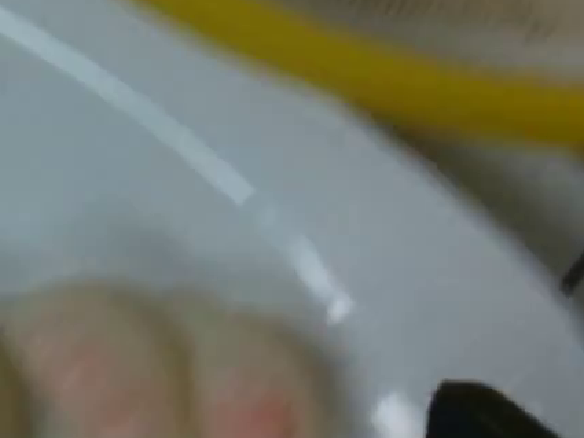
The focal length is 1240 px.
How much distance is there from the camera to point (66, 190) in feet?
0.700

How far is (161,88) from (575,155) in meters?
0.070

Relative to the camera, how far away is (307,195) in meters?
0.200

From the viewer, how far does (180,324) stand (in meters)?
0.214

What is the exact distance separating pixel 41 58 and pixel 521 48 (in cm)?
7.7

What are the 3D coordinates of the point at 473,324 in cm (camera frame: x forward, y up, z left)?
(20.2, -1.6, -2.8)

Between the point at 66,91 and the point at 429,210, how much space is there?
63 mm

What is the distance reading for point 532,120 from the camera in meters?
0.153

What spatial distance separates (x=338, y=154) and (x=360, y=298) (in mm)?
29

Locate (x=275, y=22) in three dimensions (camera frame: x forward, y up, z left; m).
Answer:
(0.154, 0.024, 0.002)

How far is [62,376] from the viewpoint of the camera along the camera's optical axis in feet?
0.691

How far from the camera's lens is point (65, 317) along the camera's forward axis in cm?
21.4

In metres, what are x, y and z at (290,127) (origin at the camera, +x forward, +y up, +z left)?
(0.192, 0.014, 0.000)

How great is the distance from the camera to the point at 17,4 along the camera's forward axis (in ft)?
0.658

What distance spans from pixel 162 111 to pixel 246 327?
0.039 meters

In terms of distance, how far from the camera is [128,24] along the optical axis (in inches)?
7.71

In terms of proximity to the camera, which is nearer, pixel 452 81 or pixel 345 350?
pixel 452 81

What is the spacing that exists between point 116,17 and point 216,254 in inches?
1.73

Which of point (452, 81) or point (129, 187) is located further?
point (129, 187)

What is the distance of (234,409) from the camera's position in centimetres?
20.3
